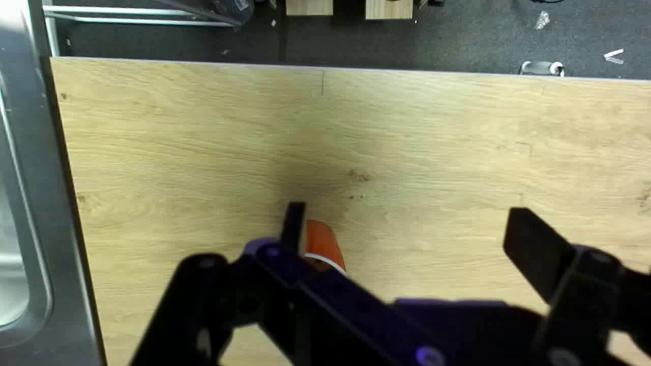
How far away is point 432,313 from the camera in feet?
0.303

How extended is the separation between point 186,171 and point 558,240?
405mm

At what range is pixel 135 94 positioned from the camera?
1.361 feet

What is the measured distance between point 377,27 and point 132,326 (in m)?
1.154

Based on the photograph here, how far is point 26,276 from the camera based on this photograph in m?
0.498

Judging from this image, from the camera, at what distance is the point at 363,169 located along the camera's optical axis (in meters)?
0.439

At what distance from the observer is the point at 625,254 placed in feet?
1.541

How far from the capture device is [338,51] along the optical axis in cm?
131.4

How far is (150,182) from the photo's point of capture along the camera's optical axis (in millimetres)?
451

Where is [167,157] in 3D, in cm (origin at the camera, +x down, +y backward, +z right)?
(-3.0, -44.0, -19.1)

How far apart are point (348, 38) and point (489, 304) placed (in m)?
1.317

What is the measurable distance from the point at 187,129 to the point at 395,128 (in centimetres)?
23.7

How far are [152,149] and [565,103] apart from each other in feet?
1.549

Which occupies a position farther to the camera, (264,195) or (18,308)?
(18,308)

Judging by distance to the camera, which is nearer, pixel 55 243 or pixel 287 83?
pixel 287 83

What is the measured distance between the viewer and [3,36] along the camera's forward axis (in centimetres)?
40.8

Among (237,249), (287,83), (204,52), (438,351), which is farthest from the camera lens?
(204,52)

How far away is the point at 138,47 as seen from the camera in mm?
1281

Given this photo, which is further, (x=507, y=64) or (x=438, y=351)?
(x=507, y=64)

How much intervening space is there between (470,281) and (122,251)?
453mm

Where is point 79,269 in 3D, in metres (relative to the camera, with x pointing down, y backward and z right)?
(0.114, -0.493, -0.330)

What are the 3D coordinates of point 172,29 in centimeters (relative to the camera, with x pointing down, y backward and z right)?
(-52.4, -127.1, -53.2)

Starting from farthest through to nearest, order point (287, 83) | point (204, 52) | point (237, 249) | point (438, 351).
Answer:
1. point (204, 52)
2. point (237, 249)
3. point (287, 83)
4. point (438, 351)
